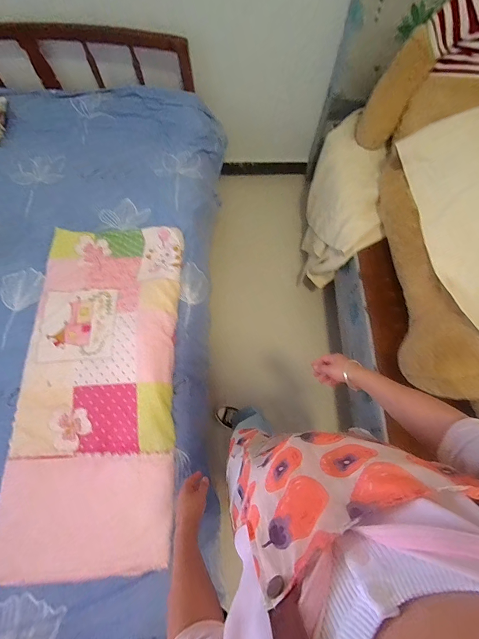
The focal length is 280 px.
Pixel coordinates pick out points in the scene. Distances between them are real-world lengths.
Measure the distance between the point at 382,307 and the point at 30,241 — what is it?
1340 mm

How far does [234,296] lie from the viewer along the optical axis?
1.750 m

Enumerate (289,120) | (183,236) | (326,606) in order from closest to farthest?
1. (326,606)
2. (183,236)
3. (289,120)

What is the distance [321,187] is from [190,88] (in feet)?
2.326

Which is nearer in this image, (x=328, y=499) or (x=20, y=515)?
(x=328, y=499)

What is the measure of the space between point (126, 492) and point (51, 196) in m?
1.135

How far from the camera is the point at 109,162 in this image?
1193 mm

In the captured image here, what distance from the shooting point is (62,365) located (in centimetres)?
87.5

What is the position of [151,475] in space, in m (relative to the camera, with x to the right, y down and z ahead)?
(-0.240, 0.426, 0.771)

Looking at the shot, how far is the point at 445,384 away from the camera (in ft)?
2.347

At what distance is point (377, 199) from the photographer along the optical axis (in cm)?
112.0

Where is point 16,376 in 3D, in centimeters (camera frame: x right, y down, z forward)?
(-72.0, 18.5, 91.5)

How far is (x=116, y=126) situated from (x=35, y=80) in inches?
15.99

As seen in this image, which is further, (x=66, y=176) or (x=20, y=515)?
(x=66, y=176)

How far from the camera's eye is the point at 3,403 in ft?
2.917

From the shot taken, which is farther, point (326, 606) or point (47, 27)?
point (47, 27)

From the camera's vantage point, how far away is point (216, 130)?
130.7 cm

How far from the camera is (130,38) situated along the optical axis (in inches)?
43.58

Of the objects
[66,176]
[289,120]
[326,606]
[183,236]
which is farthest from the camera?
[289,120]

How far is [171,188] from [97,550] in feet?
3.892

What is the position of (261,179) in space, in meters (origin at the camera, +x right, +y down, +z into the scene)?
(0.132, -0.834, 1.688)

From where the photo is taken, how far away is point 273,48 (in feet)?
4.498

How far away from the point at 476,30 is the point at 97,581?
1835 millimetres
